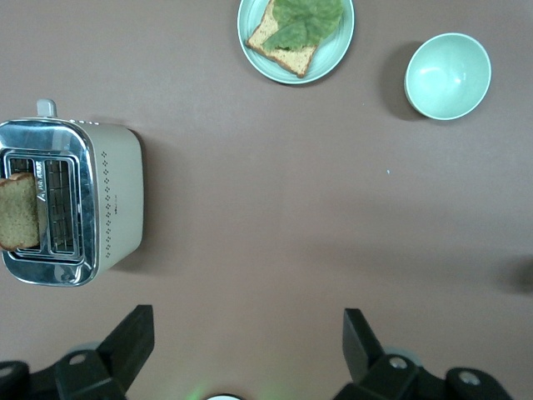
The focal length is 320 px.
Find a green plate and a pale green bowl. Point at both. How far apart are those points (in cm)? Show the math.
Green plate: pixel (331, 49), depth ≈ 56.3 cm
Pale green bowl: pixel (448, 70), depth ≈ 55.5 cm
Difference in the image plane ≈ 20.5 cm
Depth difference = 56.3 - 55.5 = 0.8 cm
Total distance = √(difference in the image plane² + depth difference²) = √(20.5² + 0.8²) = 20.5 cm
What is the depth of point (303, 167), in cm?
61.1
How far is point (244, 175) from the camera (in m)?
0.62
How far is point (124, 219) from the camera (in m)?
0.56
